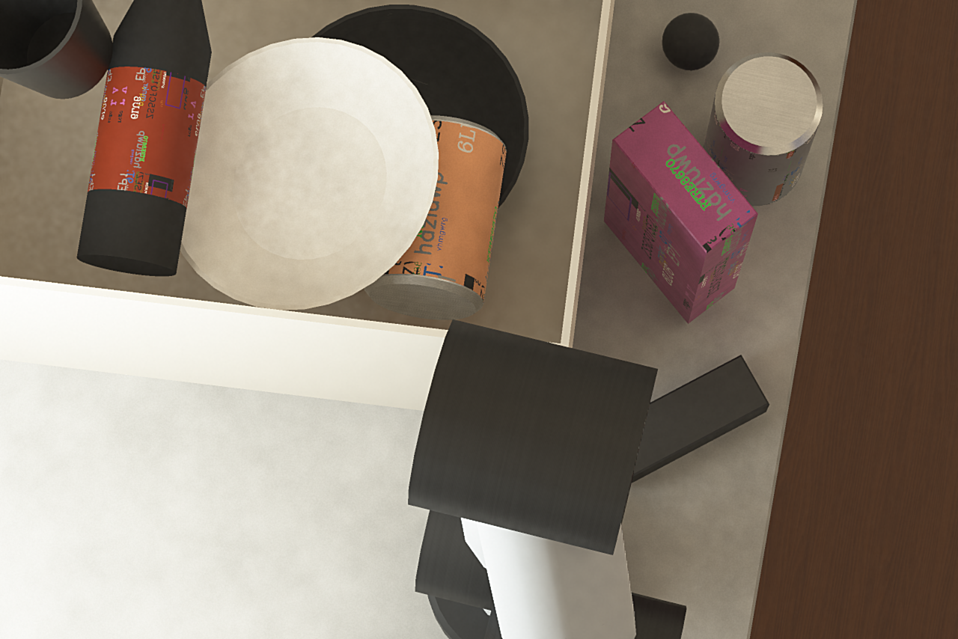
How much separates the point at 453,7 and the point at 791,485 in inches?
35.07

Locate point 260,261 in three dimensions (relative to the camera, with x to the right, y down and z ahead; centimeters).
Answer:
(-13.3, -3.5, 159.9)

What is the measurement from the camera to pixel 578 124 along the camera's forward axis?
1.722 m

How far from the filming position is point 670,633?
1.426 meters

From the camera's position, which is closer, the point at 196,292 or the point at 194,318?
the point at 194,318

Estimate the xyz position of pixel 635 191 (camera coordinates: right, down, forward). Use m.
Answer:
(0.094, -0.077, 1.573)

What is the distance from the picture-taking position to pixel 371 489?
65.82 inches

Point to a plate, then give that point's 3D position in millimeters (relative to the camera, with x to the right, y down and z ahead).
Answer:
(307,173), at (-105, -89, 1612)

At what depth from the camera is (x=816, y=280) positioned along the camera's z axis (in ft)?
8.326

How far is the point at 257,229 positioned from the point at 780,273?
1.130 feet

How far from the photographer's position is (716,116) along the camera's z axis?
160.2 centimetres

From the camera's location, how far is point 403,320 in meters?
1.694

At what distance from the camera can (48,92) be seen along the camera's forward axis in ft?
5.113

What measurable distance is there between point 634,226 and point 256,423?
10.80 inches

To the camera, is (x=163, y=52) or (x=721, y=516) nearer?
(x=163, y=52)

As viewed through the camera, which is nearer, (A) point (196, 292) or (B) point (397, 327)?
(B) point (397, 327)

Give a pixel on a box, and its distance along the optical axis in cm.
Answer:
[676,212], 152.4 cm

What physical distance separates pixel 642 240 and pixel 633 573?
21.0 centimetres

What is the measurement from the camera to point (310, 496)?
65.81 inches
